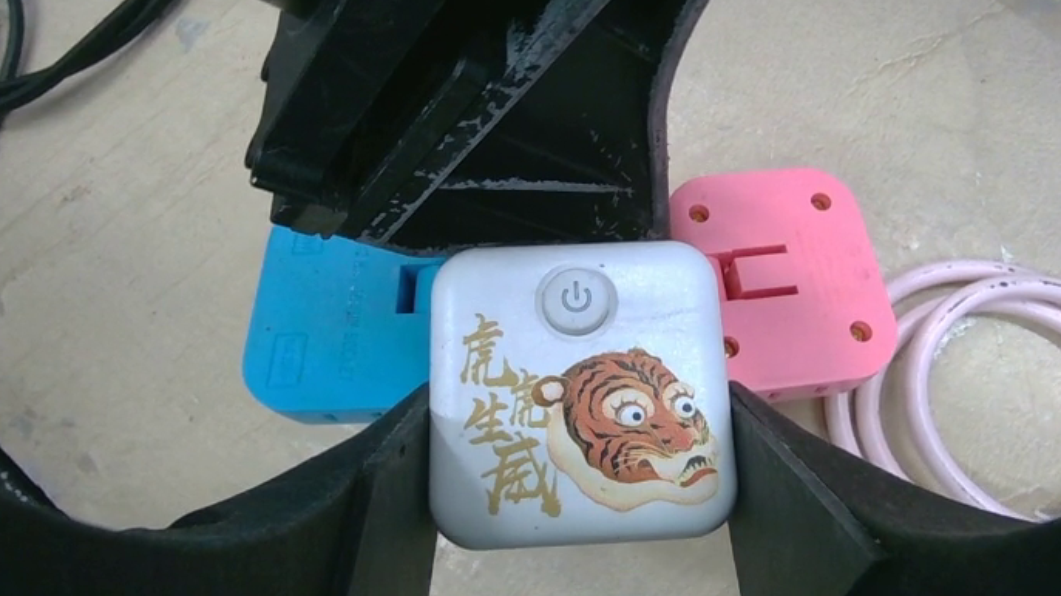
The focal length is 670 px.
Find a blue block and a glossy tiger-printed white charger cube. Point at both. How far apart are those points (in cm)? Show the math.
Blue block: pixel (334, 363), depth ≈ 16.4 cm
Glossy tiger-printed white charger cube: pixel (579, 371), depth ≈ 12.2 cm
Gap across the image ≈ 6.1 cm
Depth gap = 16.4 − 12.2 = 4.2 cm
Straight-line distance = √(gap across the image² + depth gap²) = √(6.1² + 4.2²) = 7.4 cm
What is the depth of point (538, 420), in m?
0.119
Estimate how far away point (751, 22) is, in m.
0.251
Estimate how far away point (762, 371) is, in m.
0.167
